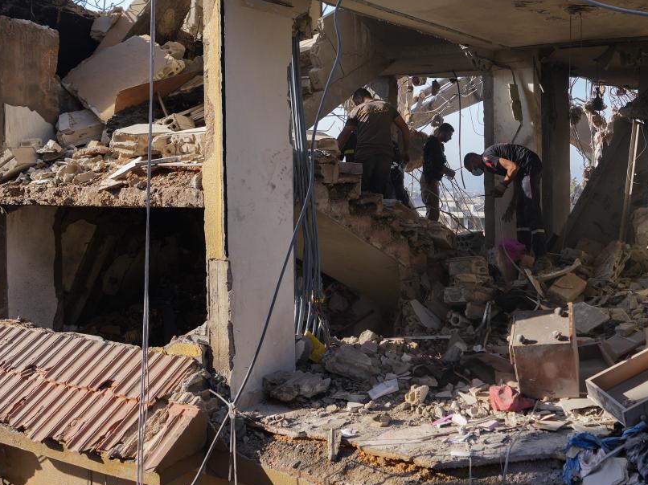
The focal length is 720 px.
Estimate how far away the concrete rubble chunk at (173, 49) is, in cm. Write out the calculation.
Opposite edges: (164, 43), (184, 57)
True size ≈ 27.9 cm
Size in the image = √((184 − 164)² + (57 − 43)²) = 24 px
Distance from the camera = focal length × true size / size in the image = 720 × 27.9 / 24 = 837.0 cm
